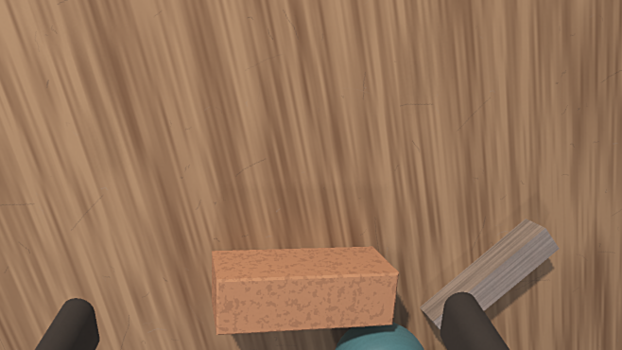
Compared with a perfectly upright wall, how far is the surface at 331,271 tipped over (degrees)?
1
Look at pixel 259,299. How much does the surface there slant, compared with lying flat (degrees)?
0
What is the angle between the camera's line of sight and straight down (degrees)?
19
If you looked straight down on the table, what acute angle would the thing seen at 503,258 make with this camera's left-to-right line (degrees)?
39
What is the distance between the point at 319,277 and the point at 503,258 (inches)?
3
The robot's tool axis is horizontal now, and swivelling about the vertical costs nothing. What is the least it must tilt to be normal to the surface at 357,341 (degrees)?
7
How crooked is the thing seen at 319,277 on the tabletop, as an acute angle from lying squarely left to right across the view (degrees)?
3
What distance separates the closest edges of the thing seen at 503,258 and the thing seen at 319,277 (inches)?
1
